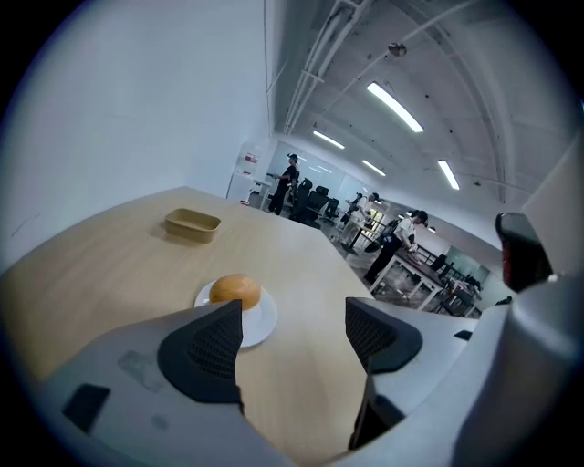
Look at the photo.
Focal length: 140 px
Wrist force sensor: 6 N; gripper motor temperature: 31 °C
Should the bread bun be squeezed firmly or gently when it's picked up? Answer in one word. Gently
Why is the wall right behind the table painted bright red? It isn't red; the wall behind the table is white.
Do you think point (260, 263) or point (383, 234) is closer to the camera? point (260, 263)
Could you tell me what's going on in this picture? A gripper with two dark fingers is held over a light wooden table with food and a container on it, while people stand at other tables in a large, bright room behind.
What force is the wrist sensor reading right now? The wrist force sensor reads 6 N.
